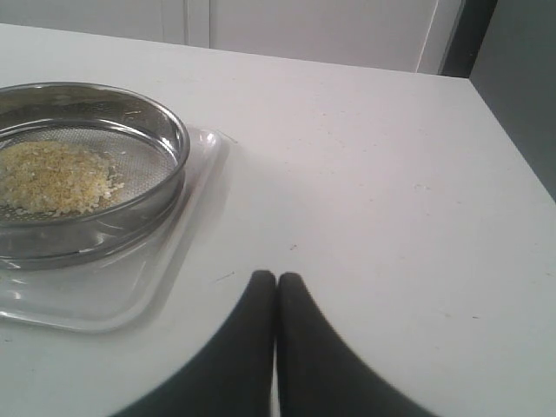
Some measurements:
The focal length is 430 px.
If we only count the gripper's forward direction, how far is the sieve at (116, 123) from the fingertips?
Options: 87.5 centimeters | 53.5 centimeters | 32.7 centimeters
32.7 centimeters
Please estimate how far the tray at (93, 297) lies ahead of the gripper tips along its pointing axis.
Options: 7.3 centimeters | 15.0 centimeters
15.0 centimeters
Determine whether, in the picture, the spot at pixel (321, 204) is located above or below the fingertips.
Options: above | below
above
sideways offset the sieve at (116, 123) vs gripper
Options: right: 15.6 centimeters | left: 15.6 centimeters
left: 15.6 centimeters
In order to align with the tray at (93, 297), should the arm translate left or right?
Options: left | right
left
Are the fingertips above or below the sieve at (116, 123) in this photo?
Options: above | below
below
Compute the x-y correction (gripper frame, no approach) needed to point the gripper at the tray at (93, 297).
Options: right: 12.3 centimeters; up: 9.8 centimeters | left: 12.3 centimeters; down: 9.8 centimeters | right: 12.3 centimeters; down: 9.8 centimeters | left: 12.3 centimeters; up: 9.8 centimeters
left: 12.3 centimeters; down: 9.8 centimeters
